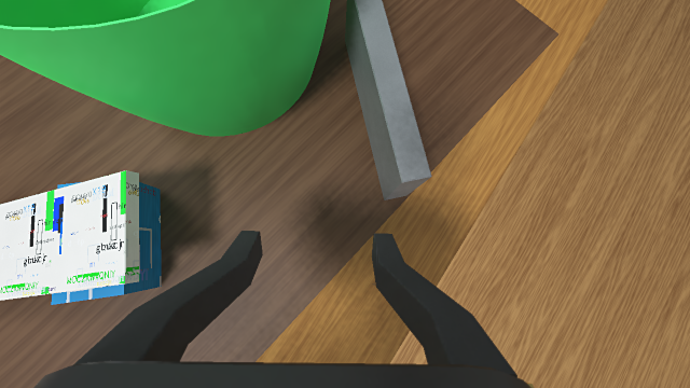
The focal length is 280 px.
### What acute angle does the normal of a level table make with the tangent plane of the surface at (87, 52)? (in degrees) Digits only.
2

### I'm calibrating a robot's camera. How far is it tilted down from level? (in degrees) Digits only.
79

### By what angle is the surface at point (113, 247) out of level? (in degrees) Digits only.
19

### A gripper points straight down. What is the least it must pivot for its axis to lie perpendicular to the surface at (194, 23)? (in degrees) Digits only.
88

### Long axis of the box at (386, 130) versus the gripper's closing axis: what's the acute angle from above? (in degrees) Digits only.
77

